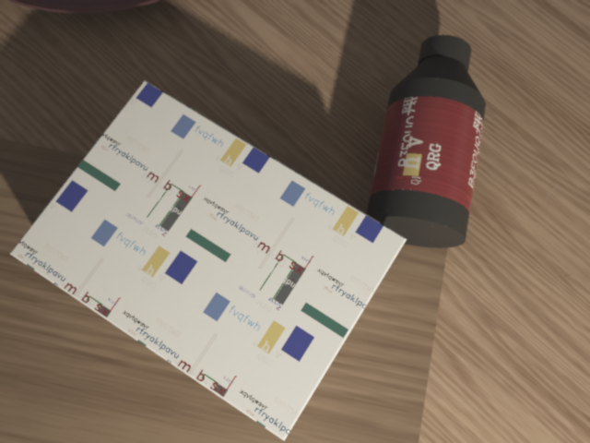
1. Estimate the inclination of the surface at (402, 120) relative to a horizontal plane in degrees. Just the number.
45
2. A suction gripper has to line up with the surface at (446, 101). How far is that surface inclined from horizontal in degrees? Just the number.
3
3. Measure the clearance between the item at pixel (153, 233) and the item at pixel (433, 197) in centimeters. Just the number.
0.8
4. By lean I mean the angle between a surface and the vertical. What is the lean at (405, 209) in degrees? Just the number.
68
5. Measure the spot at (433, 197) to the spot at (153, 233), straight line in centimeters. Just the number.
14.2
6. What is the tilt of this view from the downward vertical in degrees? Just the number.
15
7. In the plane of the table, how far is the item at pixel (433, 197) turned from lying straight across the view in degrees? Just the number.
78
